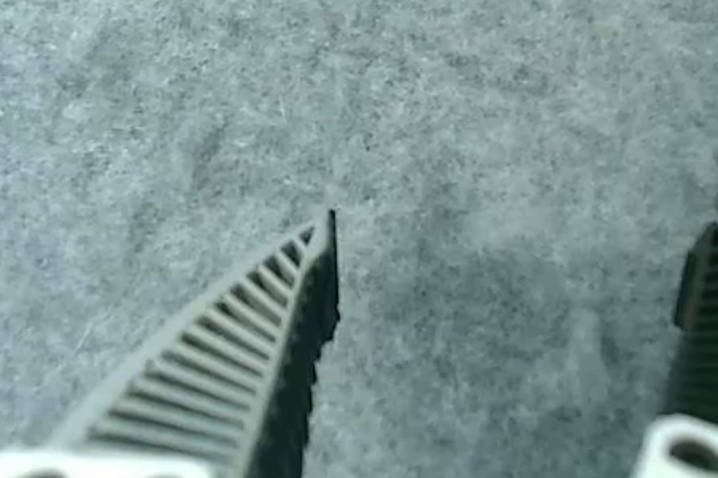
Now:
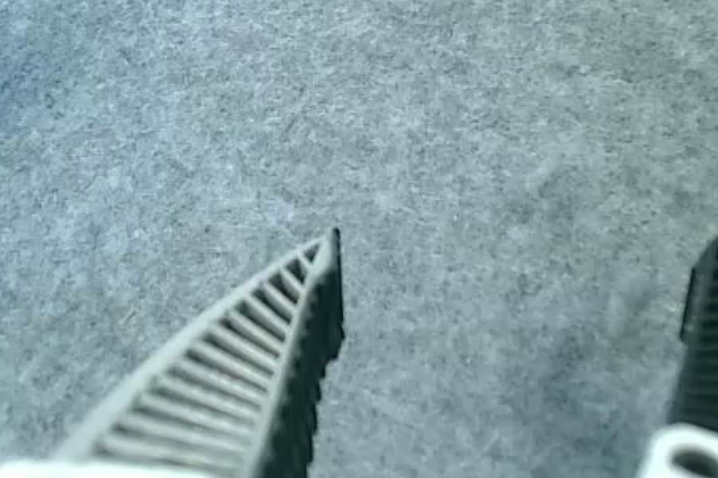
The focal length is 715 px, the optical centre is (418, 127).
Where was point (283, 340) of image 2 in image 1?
on the gripper
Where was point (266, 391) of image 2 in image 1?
on the gripper
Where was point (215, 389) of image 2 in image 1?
on the gripper
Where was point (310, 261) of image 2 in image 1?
on the gripper
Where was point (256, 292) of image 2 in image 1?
on the gripper
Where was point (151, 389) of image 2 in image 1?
on the gripper
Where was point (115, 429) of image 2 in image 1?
on the gripper
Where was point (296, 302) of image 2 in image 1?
on the gripper
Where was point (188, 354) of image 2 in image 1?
on the gripper
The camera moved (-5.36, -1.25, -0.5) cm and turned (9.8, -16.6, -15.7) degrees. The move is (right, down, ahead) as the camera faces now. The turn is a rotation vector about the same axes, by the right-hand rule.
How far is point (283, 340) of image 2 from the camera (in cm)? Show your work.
In image 1: it moves with the camera, so can't triangulate
Estimated depth ≈ 10.0 cm
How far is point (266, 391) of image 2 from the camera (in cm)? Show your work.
In image 1: it moves with the camera, so can't triangulate
Estimated depth ≈ 9.0 cm
